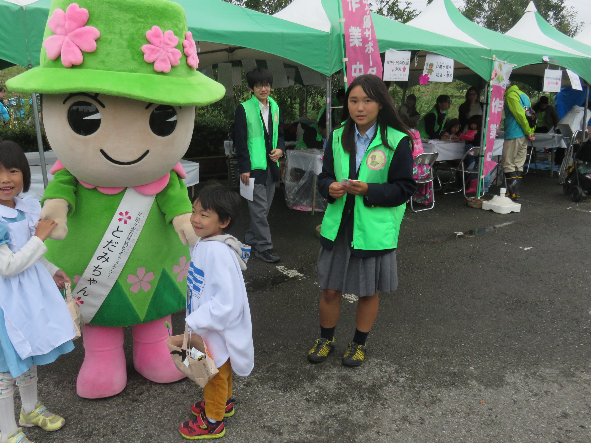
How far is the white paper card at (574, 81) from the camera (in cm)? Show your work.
Opposite edges: (566, 69), (581, 90)
Actual size ≈ 43.3 cm
Size in the image = sqrt((581 - 566)^2 + (90 - 69)^2) = 26 px
Focal length ≈ 450 px
Depth = focal length * actual size / size in the image = 450 * 43.3 / 26 = 749.4 cm
